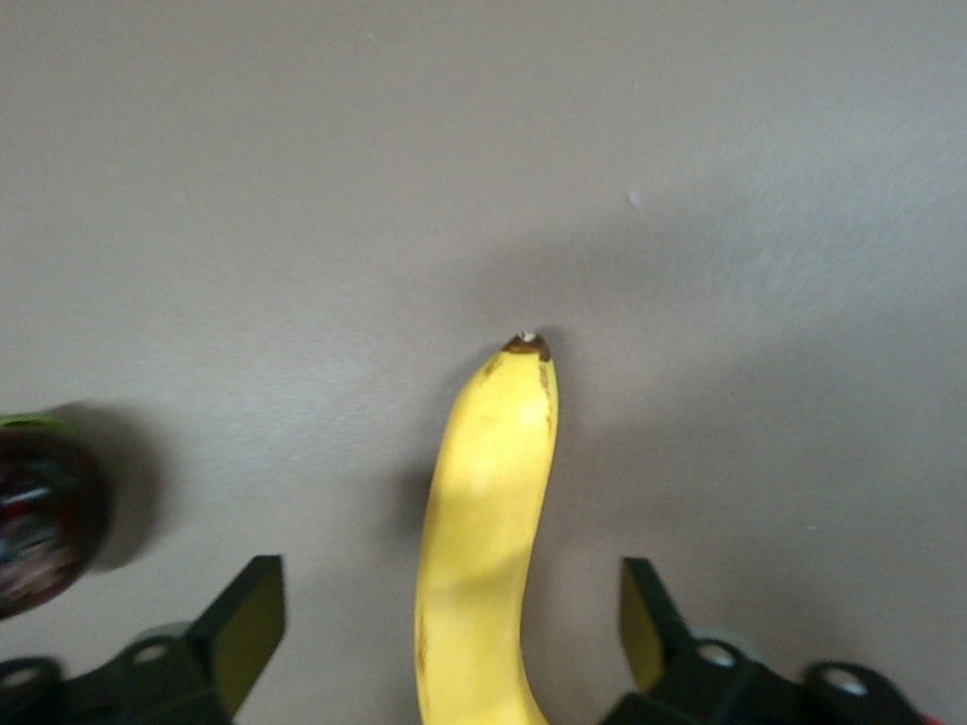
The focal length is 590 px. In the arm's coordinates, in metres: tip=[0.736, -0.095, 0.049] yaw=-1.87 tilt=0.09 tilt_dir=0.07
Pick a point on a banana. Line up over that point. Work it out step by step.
Banana: pixel (487, 515)
Going straight down, the gripper lands at: (454, 576)
Error right in the image ≈ 0.010 m
Error up in the image ≈ 0.018 m
Image right, in the arm's axes = (cos(yaw), sin(yaw)) = (cos(-1.87), sin(-1.87)) = (-0.295, -0.956)
Image up, in the arm's axes = (-sin(yaw), cos(yaw)) = (0.956, -0.295)
Move = error right × image right + error up × image up = 0.010 × (-0.295, -0.956) + 0.018 × (0.956, -0.295) = (0.014, -0.015) m
New position = tip + move = (0.736, -0.095) + (0.014, -0.015) = (0.750, -0.110) m
Length of the move = √(0.014² + (-0.015)²) = 0.021 m
Lined up already (within 0.02 m)? 0.021 ≥ 0.02, so no
